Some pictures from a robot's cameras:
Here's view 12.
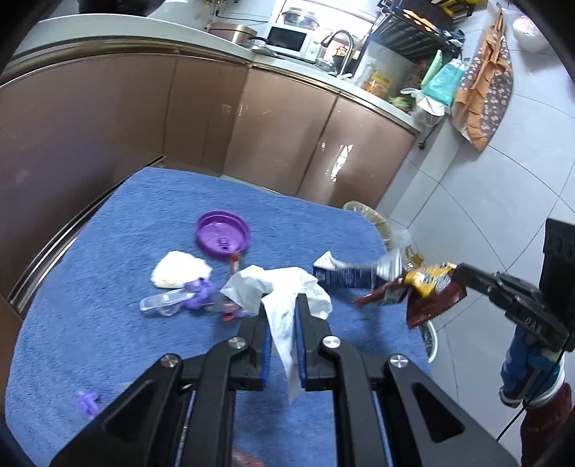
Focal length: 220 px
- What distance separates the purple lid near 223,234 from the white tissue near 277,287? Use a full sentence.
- The distance separating the purple lid near 223,234 and the white tissue near 277,287 is roughly 239 mm.
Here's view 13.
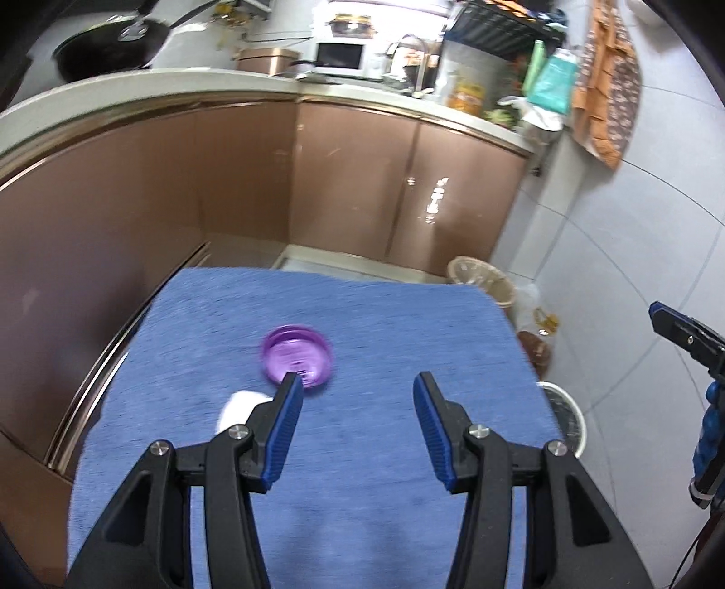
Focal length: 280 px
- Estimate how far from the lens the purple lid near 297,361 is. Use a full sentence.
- As far as I can tell, the purple lid near 297,361 is 322 mm from the camera.
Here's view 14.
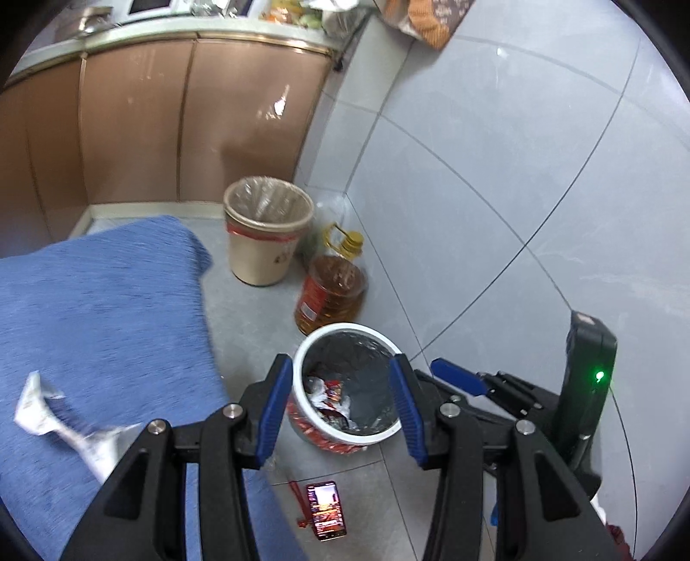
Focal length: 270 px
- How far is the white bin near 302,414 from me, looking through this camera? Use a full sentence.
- The camera's distance to the white bin near 302,414 comes out to 406 mm.
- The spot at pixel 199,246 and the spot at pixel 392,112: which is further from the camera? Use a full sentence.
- Depth comparison of the spot at pixel 199,246 and the spot at pixel 392,112: the farther is the spot at pixel 392,112.
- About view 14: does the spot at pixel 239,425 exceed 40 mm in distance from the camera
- yes
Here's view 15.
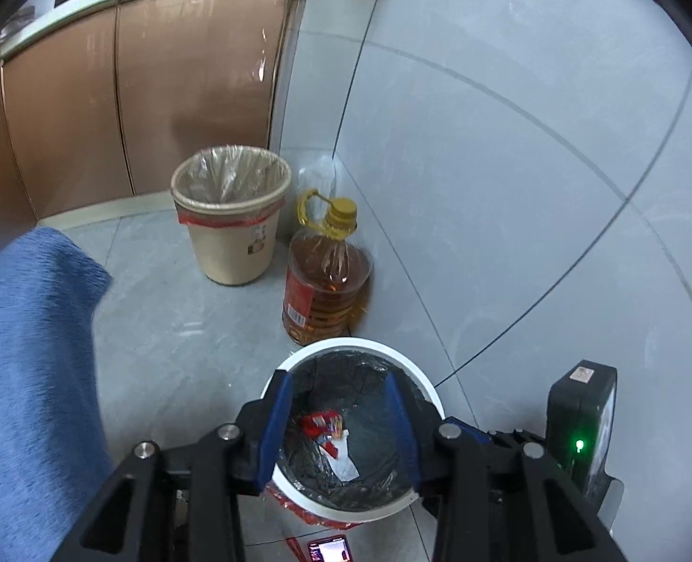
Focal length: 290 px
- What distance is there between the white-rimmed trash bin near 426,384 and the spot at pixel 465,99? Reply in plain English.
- Straight-line distance, the white-rimmed trash bin near 426,384 to the spot at pixel 465,99: 382 mm.
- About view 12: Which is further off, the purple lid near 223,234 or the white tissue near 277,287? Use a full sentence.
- In terms of distance to the camera, between the purple lid near 223,234 and the white tissue near 277,287 the larger belongs to the purple lid.
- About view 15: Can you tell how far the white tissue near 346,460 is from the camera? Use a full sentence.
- Looking through the camera, the white tissue near 346,460 is about 428 mm away.
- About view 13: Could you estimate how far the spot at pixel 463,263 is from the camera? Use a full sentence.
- The spot at pixel 463,263 appears at a camera distance of 998 mm.
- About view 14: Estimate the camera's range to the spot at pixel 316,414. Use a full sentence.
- Measured from the camera, the spot at pixel 316,414 is 402 mm away.
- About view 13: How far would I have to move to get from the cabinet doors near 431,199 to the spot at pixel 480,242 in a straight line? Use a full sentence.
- The actual distance between the cabinet doors near 431,199 and the spot at pixel 480,242 is close to 296 mm.
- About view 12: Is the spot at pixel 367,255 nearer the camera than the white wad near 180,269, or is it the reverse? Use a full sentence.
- Between the spot at pixel 367,255 and the white wad near 180,269, the one that comes first in depth is the white wad near 180,269.
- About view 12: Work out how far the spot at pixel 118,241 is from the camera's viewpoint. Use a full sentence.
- The spot at pixel 118,241 lies at roughly 259 mm from the camera.
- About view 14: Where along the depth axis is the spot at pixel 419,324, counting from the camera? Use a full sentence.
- The camera's distance to the spot at pixel 419,324 comes out to 535 mm.
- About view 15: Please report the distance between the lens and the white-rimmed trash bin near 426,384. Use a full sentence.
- Along the camera's viewing axis, the white-rimmed trash bin near 426,384 is 375 mm out.
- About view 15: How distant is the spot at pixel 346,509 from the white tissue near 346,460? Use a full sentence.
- In the real scene, the white tissue near 346,460 and the spot at pixel 346,509 are separated by 176 mm, point to point.
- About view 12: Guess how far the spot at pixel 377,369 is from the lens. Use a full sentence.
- The spot at pixel 377,369 lies at roughly 65 mm from the camera.
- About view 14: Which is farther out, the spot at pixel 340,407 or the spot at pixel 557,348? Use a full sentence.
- Of the spot at pixel 340,407 and the spot at pixel 557,348, the one sitting further away is the spot at pixel 340,407.
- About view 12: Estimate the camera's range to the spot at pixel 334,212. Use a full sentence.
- In camera coordinates, the spot at pixel 334,212 has a depth of 503 mm.
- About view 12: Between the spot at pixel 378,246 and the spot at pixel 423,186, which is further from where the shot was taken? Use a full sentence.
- Of the two, the spot at pixel 423,186 and the spot at pixel 378,246, the farther is the spot at pixel 423,186.
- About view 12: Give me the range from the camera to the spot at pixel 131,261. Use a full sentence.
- As far as I can tell, the spot at pixel 131,261 is 246 mm from the camera.
